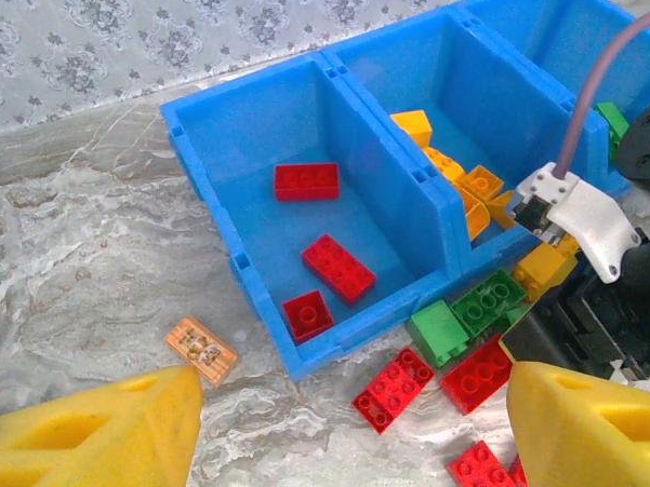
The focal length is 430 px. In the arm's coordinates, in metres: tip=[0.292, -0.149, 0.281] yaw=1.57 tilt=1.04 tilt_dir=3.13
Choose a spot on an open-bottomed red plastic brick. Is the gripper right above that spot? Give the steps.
Open-bottomed red plastic brick: pixel (477, 468)
Going straight down, the gripper lands at: (348, 476)
Error right in the image ≈ 0.092 m
Error up in the image ≈ 0.004 m
Image right, in the arm's axes = (cos(yaw), sin(yaw)) = (cos(1.57), sin(1.57)) = (0.001, 1.000)
Image up, in the arm's axes = (-sin(yaw), cos(yaw)) = (-1.000, 0.001)
Move = error right * image right + error up * image up = 0.092 * (0.001, 1.000) + 0.004 * (-1.000, 0.001) = (-0.004, 0.092) m
New position = tip + move = (0.292, -0.149) + (-0.004, 0.092) = (0.288, -0.057) m
Distance to move = sqrt((-0.004)^2 + 0.092^2) = 0.092 m
Lined up (within 0.02 m)? 0.092 >= 0.02, so no
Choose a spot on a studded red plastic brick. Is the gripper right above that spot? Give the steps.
Studded red plastic brick: pixel (345, 275)
Going straight down, the gripper lands at: (348, 476)
Error right in the image ≈ -0.003 m
Error up in the image ≈ 0.151 m
Image right, in the arm's axes = (cos(yaw), sin(yaw)) = (cos(1.57), sin(1.57)) = (0.001, 1.000)
Image up, in the arm's axes = (-sin(yaw), cos(yaw)) = (-1.000, 0.001)
Move = error right * image right + error up * image up = -0.003 * (0.001, 1.000) + 0.151 * (-1.000, 0.001) = (-0.151, -0.003) m
New position = tip + move = (0.292, -0.149) + (-0.151, -0.003) = (0.141, -0.152) m
Distance to move = sqrt((-0.151)^2 + (-0.003)^2) = 0.151 m
Lined up (within 0.02 m)? 0.151 >= 0.02, so no
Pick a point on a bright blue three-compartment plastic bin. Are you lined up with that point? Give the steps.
Bright blue three-compartment plastic bin: pixel (496, 63)
Going straight down, the gripper lands at: (348, 476)
Error right in the image ≈ 0.140 m
Error up in the image ≈ 0.332 m
Image right, in the arm's axes = (cos(yaw), sin(yaw)) = (cos(1.57), sin(1.57)) = (0.001, 1.000)
Image up, in the arm's axes = (-sin(yaw), cos(yaw)) = (-1.000, 0.001)
Move = error right * image right + error up * image up = 0.140 * (0.001, 1.000) + 0.332 * (-1.000, 0.001) = (-0.332, 0.140) m
New position = tip + move = (0.292, -0.149) + (-0.332, 0.140) = (-0.040, -0.009) m
Distance to move = sqrt((-0.332)^2 + 0.140^2) = 0.360 m
Lined up (within 0.02 m)? 0.360 >= 0.02, so no
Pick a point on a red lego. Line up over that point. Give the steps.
Red lego: pixel (475, 379)
Going straight down, the gripper lands at: (348, 476)
Error right in the image ≈ 0.098 m
Error up in the image ≈ 0.064 m
Image right, in the arm's axes = (cos(yaw), sin(yaw)) = (cos(1.57), sin(1.57)) = (0.001, 1.000)
Image up, in the arm's axes = (-sin(yaw), cos(yaw)) = (-1.000, 0.001)
Move = error right * image right + error up * image up = 0.098 * (0.001, 1.000) + 0.064 * (-1.000, 0.001) = (-0.064, 0.098) m
New position = tip + move = (0.292, -0.149) + (-0.064, 0.098) = (0.228, -0.051) m
Distance to move = sqrt((-0.064)^2 + 0.098^2) = 0.117 m
Lined up to begin with (within 0.02 m)? 0.117 >= 0.02, so no
